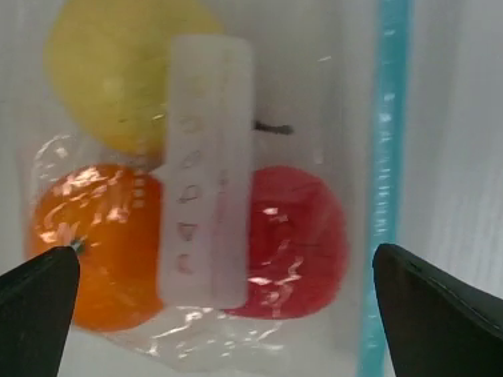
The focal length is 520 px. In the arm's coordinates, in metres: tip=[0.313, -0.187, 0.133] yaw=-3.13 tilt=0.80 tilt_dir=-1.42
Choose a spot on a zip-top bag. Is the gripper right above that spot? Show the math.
Zip-top bag: at (214, 125)
Where the gripper would land: (245, 231)
Gap right in the picture ≈ -0.013 m
Gap up in the picture ≈ 0.040 m
Picture right, in the arm's axes = (cos(yaw), sin(yaw)) = (cos(-3.13), sin(-3.13)) = (-1.000, -0.012)
Picture up, in the arm's axes = (-sin(yaw), cos(yaw)) = (0.012, -1.000)
Move = gap right * picture right + gap up * picture up = -0.013 * (-1.000, -0.012) + 0.040 * (0.012, -1.000) = (0.013, -0.040) m
Target = tip + move = (0.313, -0.187) + (0.013, -0.040) = (0.326, -0.227) m
Distance to move = sqrt(0.013^2 + (-0.040)^2) = 0.042 m
Lined up (within 0.02 m)? 0.042 >= 0.02, so no
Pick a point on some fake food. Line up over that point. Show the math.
Fake food: at (294, 240)
Where the gripper would land: (245, 231)
Gap right in the picture ≈ 0.018 m
Gap up in the picture ≈ -0.004 m
Picture right, in the arm's axes = (cos(yaw), sin(yaw)) = (cos(-3.13), sin(-3.13)) = (-1.000, -0.012)
Picture up, in the arm's axes = (-sin(yaw), cos(yaw)) = (0.012, -1.000)
Move = gap right * picture right + gap up * picture up = 0.018 * (-1.000, -0.012) + (-0.004) * (0.012, -1.000) = (-0.018, 0.004) m
Target = tip + move = (0.313, -0.187) + (-0.018, 0.004) = (0.295, -0.183) m
Distance to move = sqrt((-0.018)^2 + 0.004^2) = 0.018 m
Lined up before moving (within 0.02 m)? 0.018 < 0.02, so yes
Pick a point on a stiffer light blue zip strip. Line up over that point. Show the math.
Stiffer light blue zip strip: at (390, 137)
Where the gripper would land: (245, 231)
Gap right in the picture ≈ 0.055 m
Gap up in the picture ≈ 0.036 m
Picture right, in the arm's axes = (cos(yaw), sin(yaw)) = (cos(-3.13), sin(-3.13)) = (-1.000, -0.012)
Picture up, in the arm's axes = (-sin(yaw), cos(yaw)) = (0.012, -1.000)
Move = gap right * picture right + gap up * picture up = 0.055 * (-1.000, -0.012) + 0.036 * (0.012, -1.000) = (-0.055, -0.037) m
Target = tip + move = (0.313, -0.187) + (-0.055, -0.037) = (0.258, -0.224) m
Distance to move = sqrt((-0.055)^2 + (-0.037)^2) = 0.066 m
Lined up before moving (within 0.02 m)? 0.066 >= 0.02, so no
